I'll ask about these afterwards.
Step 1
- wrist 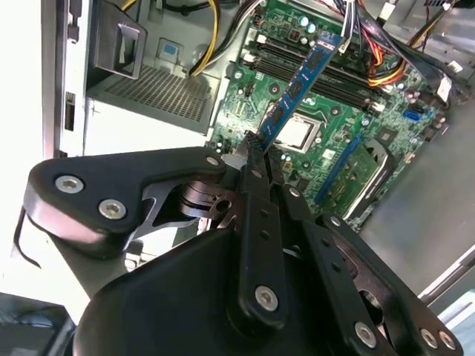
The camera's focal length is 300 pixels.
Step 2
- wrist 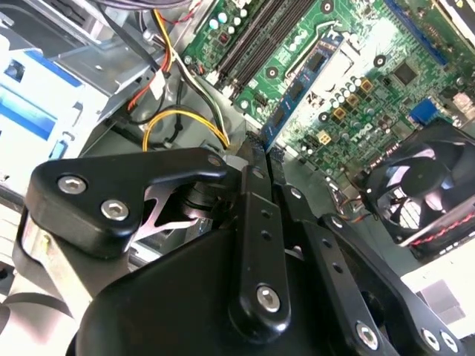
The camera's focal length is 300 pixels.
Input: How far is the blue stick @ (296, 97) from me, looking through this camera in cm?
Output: 15.5
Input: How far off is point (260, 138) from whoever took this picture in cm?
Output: 16.9
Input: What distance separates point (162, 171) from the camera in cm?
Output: 9.4
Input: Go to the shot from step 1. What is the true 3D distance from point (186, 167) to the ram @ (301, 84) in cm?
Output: 8.1
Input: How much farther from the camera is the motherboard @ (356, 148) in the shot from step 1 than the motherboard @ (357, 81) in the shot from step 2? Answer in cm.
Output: 4.6
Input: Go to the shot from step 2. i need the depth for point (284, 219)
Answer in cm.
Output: 11.0
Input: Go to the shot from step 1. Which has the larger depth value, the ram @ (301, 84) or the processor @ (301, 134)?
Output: processor
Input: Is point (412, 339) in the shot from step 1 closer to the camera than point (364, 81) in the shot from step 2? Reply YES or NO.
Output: YES.
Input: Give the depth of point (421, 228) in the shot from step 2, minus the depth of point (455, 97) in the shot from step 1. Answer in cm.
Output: -3.8
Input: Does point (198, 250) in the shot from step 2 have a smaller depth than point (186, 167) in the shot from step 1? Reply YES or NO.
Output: YES.
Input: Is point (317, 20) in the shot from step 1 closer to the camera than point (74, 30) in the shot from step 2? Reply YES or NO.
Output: NO.
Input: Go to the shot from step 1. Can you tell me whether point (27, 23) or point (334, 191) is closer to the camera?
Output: point (27, 23)
